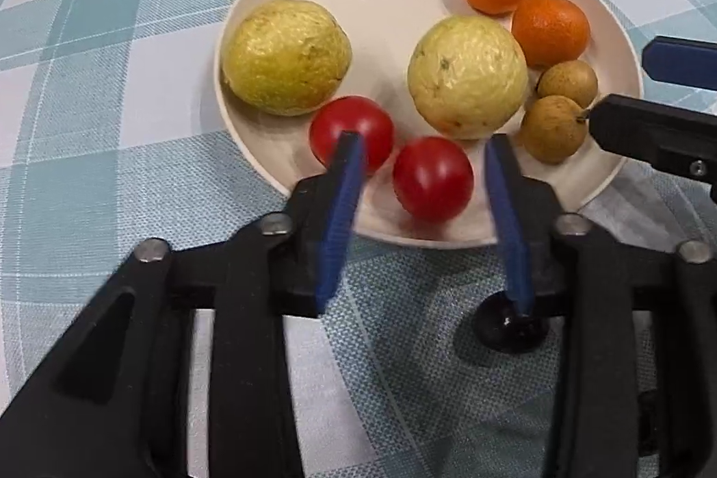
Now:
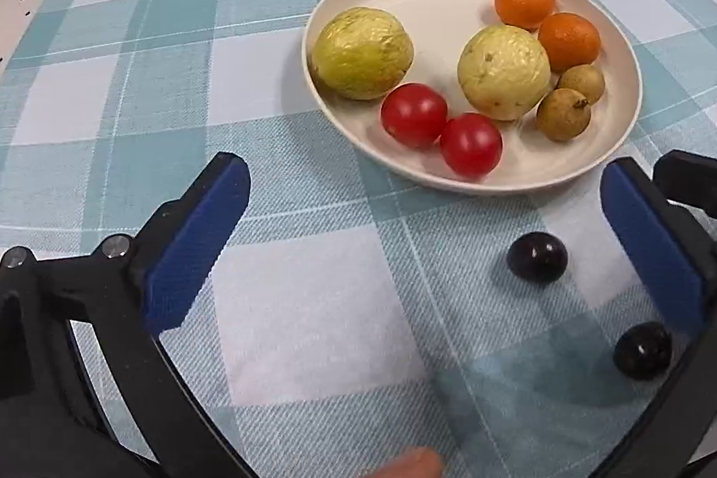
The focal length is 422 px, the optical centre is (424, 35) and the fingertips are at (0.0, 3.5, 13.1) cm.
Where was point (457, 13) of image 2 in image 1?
out of view
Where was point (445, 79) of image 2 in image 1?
[395, 85]
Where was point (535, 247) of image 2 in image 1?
[509, 316]
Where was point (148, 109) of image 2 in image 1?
[62, 129]
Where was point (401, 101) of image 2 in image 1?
[333, 122]
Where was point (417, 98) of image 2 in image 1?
[353, 117]
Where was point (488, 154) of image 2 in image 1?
[451, 190]
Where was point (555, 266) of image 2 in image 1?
[533, 335]
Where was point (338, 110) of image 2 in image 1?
[259, 130]
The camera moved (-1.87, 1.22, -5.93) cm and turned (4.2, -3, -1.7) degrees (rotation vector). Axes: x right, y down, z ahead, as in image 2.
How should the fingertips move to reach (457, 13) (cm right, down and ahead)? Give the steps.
Same point in image 1: out of view, so can't triangulate
Depth by eye ≈ 33.8 cm
Right of the camera = (x − centre x) × depth ÷ focal length = (457 − 424) × 33.8 ÷ 422 = 2.6 cm
Down from the camera = (y − centre y) × depth ÷ focal length = (13 − 35) × 33.8 ÷ 422 = -1.8 cm
From the fingertips = (right, down, depth) − fingertips = (2.6, -1.8, 33.8) − (0.0, 3.5, 13.1) = (2.6, -5.3, 20.7) cm
Is that point where the fingertips would close? no
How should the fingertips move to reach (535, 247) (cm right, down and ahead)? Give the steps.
Same point in image 1: (509, 316)
Lens distortion: too large to triangulate
Depth by eye ≈ 17.8 cm
Right of the camera ≈ 5.3 cm
Down from the camera ≈ 10.2 cm
From the fingertips = (right, down, depth) − fingertips = (5.3, 10.2, 17.8) − (0.0, 3.5, 13.1) = (5.3, 6.7, 4.7) cm
Is that point where the fingertips would close? no
